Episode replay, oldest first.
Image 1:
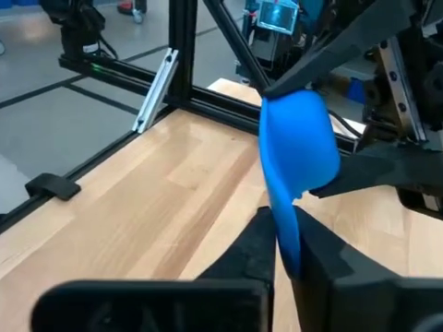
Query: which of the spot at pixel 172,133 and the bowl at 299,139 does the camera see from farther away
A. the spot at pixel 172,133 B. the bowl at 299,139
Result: A
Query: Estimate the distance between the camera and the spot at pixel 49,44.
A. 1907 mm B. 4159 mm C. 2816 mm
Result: C
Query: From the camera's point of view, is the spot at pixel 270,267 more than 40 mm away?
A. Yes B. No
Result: A
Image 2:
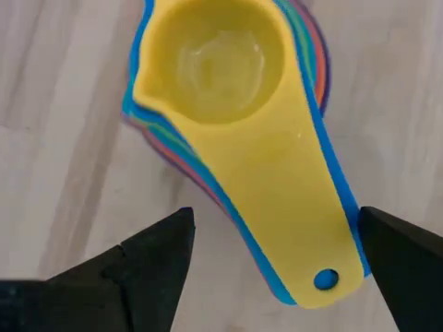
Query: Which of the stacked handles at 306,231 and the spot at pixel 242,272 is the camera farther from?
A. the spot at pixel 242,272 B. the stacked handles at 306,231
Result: A
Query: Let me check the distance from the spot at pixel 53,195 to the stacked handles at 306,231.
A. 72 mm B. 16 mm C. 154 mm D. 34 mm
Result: C
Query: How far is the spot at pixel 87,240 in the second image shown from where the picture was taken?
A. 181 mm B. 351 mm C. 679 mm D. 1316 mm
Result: A
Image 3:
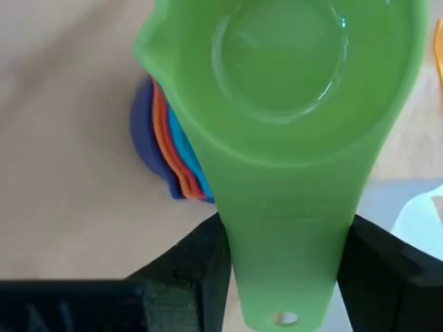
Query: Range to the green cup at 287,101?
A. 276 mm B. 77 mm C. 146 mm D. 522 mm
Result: B
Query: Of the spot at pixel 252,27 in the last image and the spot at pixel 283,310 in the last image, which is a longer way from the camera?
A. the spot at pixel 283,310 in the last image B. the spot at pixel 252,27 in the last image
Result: A
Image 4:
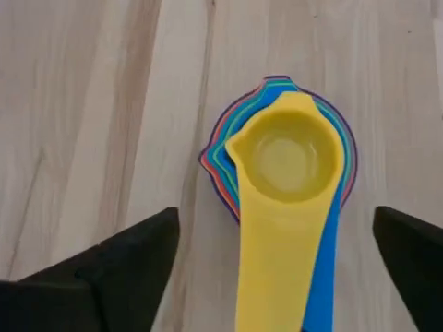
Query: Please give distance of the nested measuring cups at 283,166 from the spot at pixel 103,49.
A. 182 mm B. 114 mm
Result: A
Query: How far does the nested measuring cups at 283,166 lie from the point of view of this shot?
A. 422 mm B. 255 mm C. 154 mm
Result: C
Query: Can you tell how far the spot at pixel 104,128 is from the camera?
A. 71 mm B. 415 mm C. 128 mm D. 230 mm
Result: D
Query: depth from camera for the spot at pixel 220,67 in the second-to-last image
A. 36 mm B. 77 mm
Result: B
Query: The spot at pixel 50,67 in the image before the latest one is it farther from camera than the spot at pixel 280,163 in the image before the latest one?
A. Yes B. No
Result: A
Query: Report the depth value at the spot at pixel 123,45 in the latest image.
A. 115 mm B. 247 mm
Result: B
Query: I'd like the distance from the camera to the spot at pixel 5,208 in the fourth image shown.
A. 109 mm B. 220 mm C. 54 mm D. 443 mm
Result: B
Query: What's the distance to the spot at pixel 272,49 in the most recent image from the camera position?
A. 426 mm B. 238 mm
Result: B
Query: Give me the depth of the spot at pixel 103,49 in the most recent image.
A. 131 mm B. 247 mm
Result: B
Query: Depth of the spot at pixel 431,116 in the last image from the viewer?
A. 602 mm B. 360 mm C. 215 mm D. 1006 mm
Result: C
